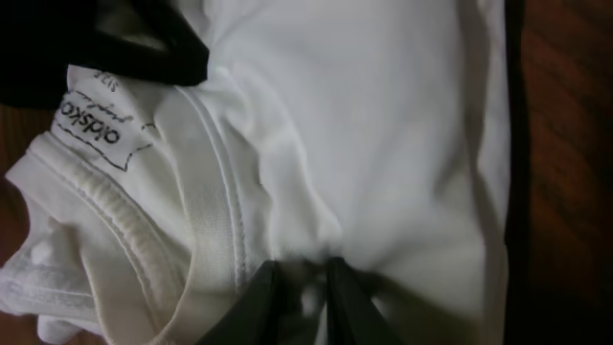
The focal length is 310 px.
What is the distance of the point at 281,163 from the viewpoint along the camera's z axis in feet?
0.297

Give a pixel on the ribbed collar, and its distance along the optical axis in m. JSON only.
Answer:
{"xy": [207, 192], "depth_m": 0.093}

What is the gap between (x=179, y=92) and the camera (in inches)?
4.49

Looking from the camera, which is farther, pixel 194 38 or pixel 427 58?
pixel 194 38

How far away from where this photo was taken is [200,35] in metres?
0.118

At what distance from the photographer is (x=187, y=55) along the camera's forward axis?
116 millimetres

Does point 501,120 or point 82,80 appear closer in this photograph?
point 501,120

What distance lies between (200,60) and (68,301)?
97mm

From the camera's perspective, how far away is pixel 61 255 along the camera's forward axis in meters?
0.107

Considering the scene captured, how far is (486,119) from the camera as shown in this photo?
0.087 metres

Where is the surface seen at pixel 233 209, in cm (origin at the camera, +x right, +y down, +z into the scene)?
(-2.1, 1.1, 9.1)

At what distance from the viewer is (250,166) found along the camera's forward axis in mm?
93

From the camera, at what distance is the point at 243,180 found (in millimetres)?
92

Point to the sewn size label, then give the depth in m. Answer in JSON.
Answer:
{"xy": [96, 134], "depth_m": 0.111}

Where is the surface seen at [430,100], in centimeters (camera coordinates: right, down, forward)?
(3.2, -1.8, 7.9)

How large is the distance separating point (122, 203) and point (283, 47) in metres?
0.073

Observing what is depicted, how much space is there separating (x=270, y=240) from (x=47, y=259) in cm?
8.1
